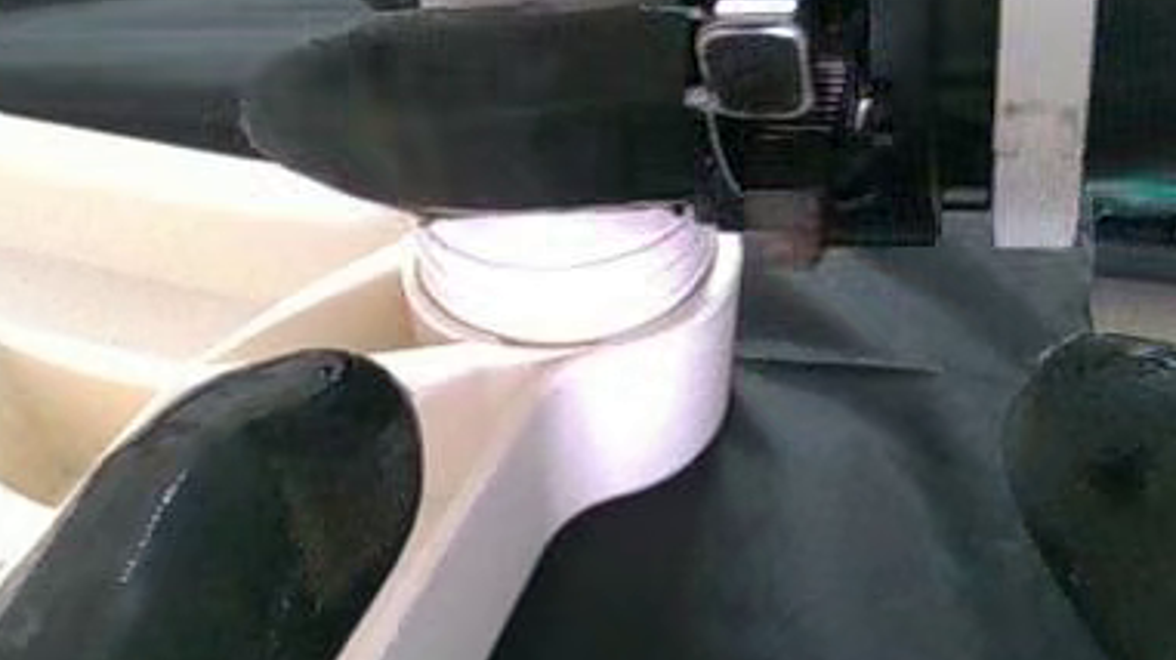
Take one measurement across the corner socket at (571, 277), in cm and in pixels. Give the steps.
Actual span ≈ 5.3 cm
Edge pixels: (405, 286), (707, 271)
Span in the image = √((707 - 405)² + (286 - 271)²) = 302 px
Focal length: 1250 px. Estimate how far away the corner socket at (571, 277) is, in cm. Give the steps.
Depth = focal length · actual span / span in the image = 1250 · 5.3 / 302 = 21.9 cm
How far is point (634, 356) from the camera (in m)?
0.210
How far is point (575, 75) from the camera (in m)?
0.147
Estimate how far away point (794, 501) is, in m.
0.237
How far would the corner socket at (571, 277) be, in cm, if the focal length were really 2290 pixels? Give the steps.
Depth = focal length · actual span / span in the image = 2290 · 5.3 / 302 = 40.2 cm
